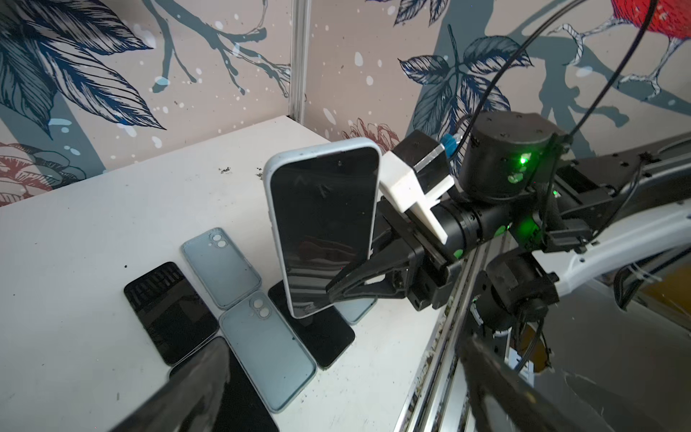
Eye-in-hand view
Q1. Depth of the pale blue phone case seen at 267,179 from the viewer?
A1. 132 millimeters

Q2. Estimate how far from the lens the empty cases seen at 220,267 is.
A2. 419 millimeters

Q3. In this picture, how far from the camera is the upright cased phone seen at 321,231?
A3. 171 millimeters

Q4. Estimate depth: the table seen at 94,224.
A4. 433 millimeters

